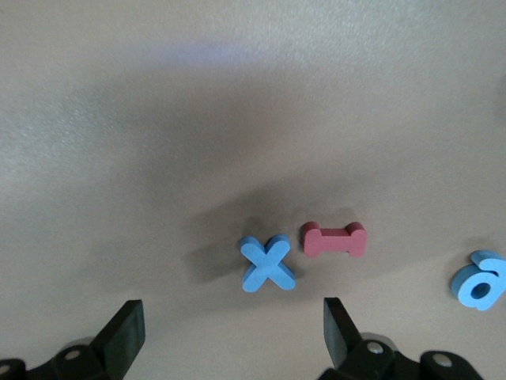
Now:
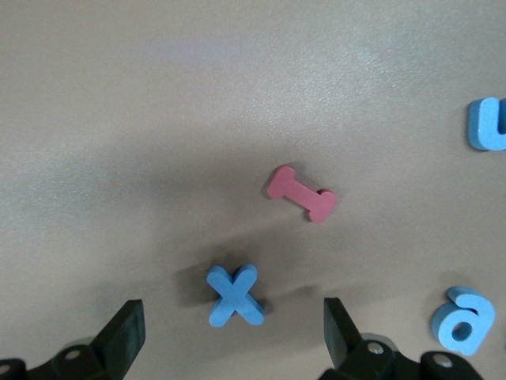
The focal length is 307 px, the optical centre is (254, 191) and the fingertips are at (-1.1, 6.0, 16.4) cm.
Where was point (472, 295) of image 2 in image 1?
[496, 259]
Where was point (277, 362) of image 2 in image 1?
[305, 319]
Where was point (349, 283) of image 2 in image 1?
[376, 249]
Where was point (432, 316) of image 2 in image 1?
[452, 276]
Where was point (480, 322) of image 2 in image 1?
[499, 283]
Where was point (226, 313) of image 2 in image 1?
[259, 280]
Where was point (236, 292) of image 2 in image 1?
[270, 261]
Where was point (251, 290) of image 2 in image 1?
[283, 259]
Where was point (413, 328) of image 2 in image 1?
[434, 287]
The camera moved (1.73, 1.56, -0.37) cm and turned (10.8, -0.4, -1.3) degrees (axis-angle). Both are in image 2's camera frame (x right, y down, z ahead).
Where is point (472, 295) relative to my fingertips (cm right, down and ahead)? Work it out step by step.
In image 1: (496, 259)
Lens distortion: small
Without the rotation = (496, 259) rotated by (-10.8, 0.4, 1.3) degrees = (513, 330)
Parallax in x = 513 − 472 = 41 px
Pixels from centre = 513 − 254 = 259 px
Depth = (focal length × move right − pixels from centre × move ahead) / parallax = (307 × 1.73 − 259 × (-0.37)) / 41 = (531.11 − (-95.83)) / 41 = 626.94 / 41 = 15.3 cm
Right of the camera ≈ 11.0 cm
Down from the camera ≈ 5.3 cm
Offset = (right, down, depth) − fingertips = (11.0, 5.3, 15.3) − (-1.1, 6.0, 16.4) = (12.1, -0.7, -1.1) cm
Is that point where the fingertips would close? no
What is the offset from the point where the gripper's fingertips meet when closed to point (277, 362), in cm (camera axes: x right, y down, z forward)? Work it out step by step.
In image 1: (305, 319)
Lens distortion: small
Without the rotation = (305, 319) rotated by (-10.8, 0.4, 1.3) degrees = (309, 395)
Parallax in y = 395 − 362 = 33 px
Pixels from centre = 395 − 191 = 204 px
Depth = (focal length × move down − pixels from centre × move ahead) / parallax = (307 × 1.56 − 204 × (-0.37)) / 33 = (478.92 − (-75.48)) / 33 = 554.4 / 33 = 16.8 cm
Right of the camera = (x − centre x) × depth / focal length = (277 − 254) × 16.8 / 307 = 1.3 cm
Down from the camera = (y − centre y) × depth / focal length = (362 − 191) × 16.8 / 307 = 9.4 cm
Offset = (right, down, depth) − fingertips = (1.3, 9.4, 16.8) − (-1.1, 6.0, 16.4) = (2.4, 3.4, 0.4) cm
Is that point where the fingertips would close? no
